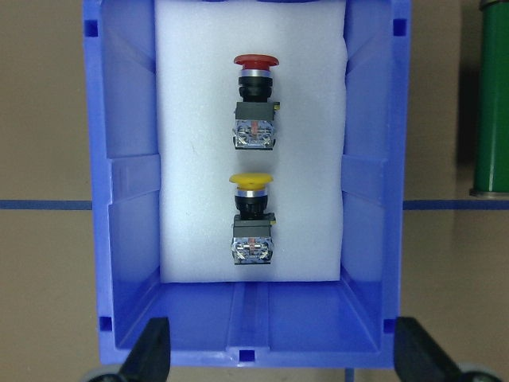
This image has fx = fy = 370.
[request] Which horizontal and vertical shift centers the end effector on the red-capped button?
[reply] 0.018 metres left and 0.151 metres up should do it.
[request] How far is the red-capped button beyond where the jaws currently end, along the gripper axis?
[reply] Around 0.168 metres to go.
